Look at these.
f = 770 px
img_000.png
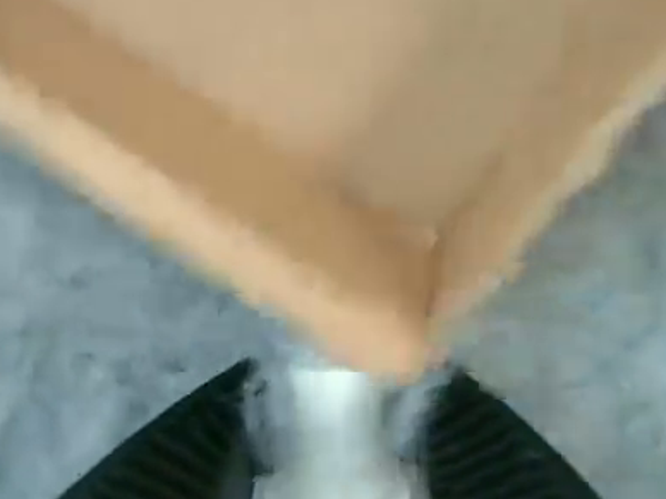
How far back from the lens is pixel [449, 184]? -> 4.4 inches, roughly.
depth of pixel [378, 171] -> Depth: 4.5 inches.
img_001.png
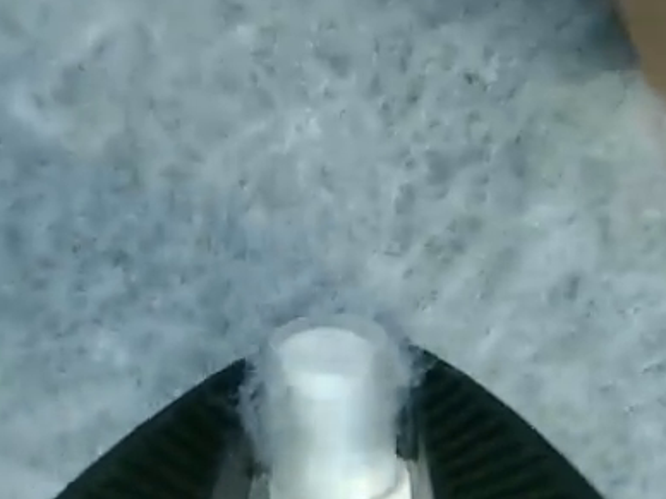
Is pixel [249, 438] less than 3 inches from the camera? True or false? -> False
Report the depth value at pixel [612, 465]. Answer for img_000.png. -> About 4.8 inches from the camera.
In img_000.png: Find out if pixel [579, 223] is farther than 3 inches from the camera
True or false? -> True
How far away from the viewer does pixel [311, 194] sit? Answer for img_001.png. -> The depth is 4.4 inches.
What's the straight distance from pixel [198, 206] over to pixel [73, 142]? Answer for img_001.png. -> Best guess: 0.8 inches.
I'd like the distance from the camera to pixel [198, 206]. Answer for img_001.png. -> 4.5 inches, roughly.
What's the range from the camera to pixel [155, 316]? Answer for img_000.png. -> I'd estimate 4.9 inches.
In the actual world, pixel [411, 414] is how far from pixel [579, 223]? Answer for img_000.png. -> Roughly 1.5 inches in a straight line.
